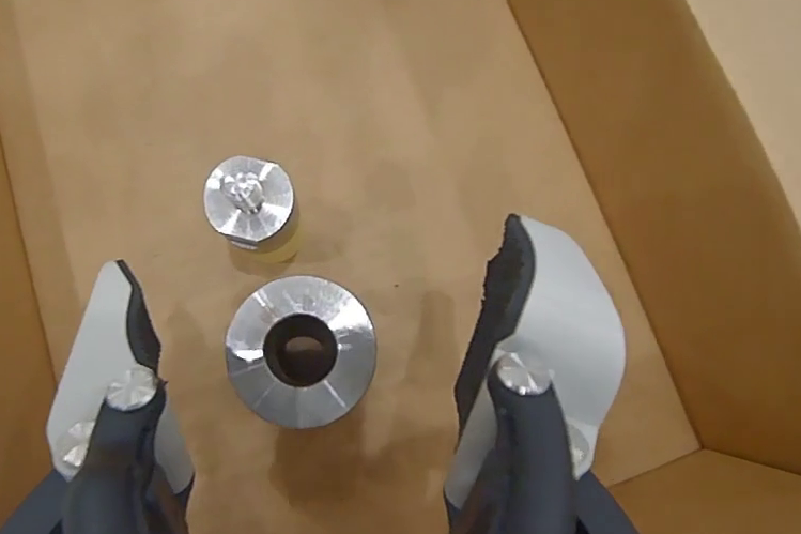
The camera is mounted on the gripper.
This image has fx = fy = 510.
If the right half of the photo were blacked out, could you still see the metal bushing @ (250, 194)? -> yes
Looking at this photo directly, which side of the picture is the metal bushing on, right or left? -> left
